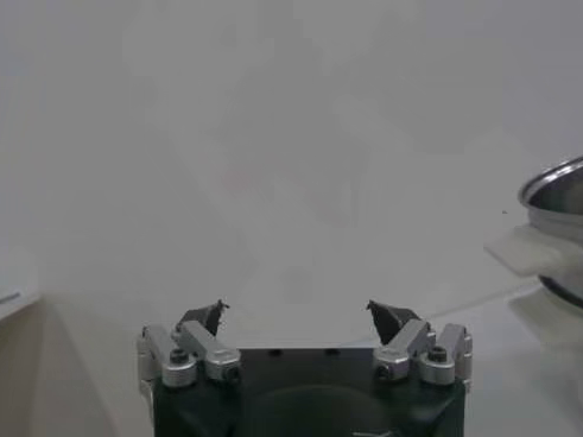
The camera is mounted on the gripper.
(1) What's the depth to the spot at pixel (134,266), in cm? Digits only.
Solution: 62.5
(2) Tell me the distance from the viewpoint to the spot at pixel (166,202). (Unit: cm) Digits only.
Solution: 60.8
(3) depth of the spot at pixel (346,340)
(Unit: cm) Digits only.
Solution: 66.4
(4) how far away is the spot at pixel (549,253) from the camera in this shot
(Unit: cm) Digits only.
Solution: 29.7
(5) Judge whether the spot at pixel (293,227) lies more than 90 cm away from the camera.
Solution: No
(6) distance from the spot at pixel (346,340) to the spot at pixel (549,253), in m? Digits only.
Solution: 0.420
